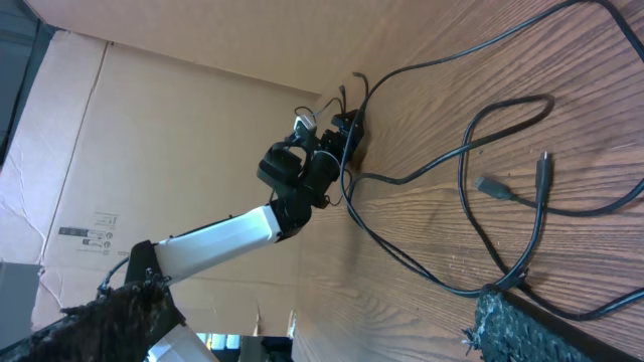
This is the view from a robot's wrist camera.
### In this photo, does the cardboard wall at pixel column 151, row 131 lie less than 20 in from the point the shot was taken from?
no

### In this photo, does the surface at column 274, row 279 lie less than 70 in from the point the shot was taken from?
yes

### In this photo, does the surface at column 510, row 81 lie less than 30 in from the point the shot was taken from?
yes

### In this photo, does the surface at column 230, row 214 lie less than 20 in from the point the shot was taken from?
no

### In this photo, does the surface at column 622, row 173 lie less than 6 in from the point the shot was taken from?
no

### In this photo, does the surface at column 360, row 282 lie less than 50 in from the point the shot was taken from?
yes

